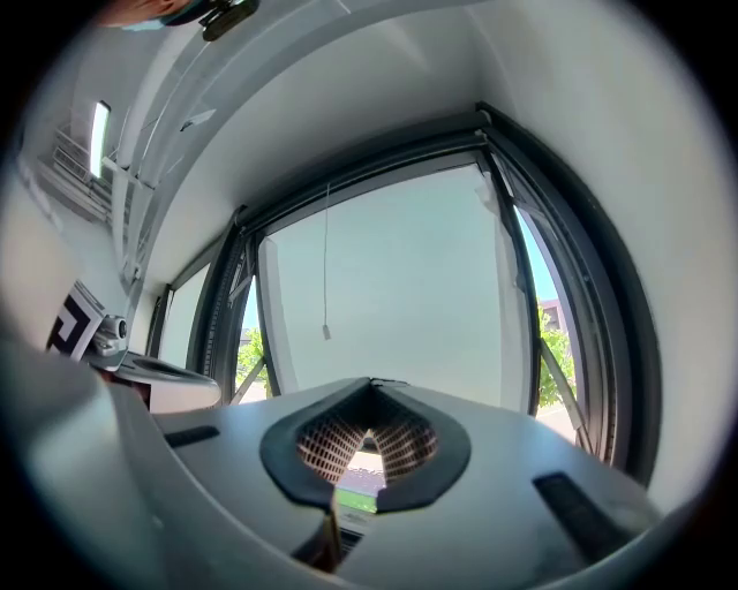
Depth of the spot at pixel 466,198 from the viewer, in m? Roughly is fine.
approx. 0.38 m
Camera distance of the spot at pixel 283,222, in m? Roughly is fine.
approx. 0.55 m
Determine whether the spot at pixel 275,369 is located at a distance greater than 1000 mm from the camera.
nope
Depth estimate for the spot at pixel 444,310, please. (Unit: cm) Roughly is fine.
approx. 40 cm
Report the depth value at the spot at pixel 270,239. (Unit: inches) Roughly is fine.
approx. 24 in
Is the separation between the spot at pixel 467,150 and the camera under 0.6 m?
yep
